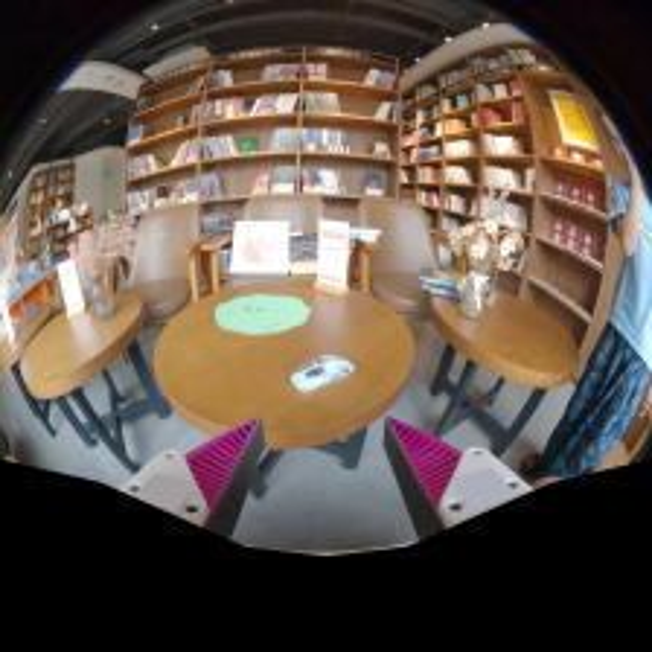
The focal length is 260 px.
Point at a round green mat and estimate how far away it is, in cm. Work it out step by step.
Location: (263, 312)
Edges: (216, 314), (307, 314)
Apparent size = 307 - 216 = 91 px
True size ~ 23.9 cm
Distance = focal length * true size / apparent size = 260 * 23.9 / 91 = 68.3 cm
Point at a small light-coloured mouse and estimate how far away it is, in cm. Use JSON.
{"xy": [321, 374], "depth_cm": 43.2}
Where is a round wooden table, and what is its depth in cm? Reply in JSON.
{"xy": [219, 379], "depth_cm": 41.6}
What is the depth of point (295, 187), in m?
1.974
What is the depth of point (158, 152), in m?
1.670
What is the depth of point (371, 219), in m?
1.329
